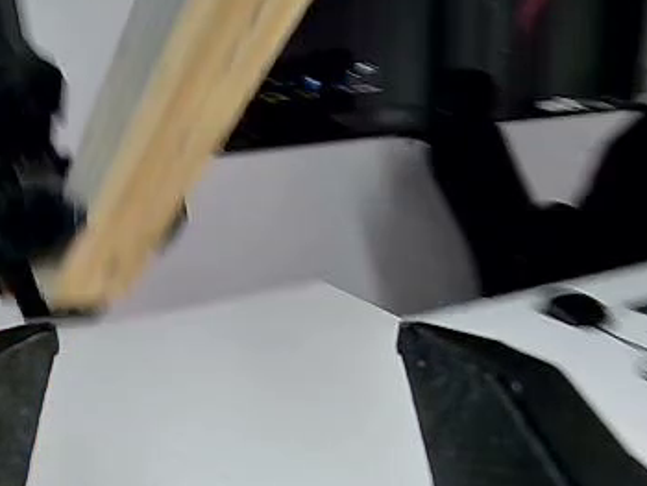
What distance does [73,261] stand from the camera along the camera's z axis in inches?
9.34

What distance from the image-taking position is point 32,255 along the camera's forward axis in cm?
24.5

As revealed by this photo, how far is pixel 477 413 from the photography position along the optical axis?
0.246ft

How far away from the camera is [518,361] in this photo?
0.250 ft

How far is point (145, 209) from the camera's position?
0.22 meters

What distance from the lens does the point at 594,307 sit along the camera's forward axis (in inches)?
33.35

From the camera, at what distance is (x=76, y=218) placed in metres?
0.23

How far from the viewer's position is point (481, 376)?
0.07 m

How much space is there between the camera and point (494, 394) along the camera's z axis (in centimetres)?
7.2

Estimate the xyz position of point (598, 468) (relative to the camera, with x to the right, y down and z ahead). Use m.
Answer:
(0.028, 0.023, 0.060)
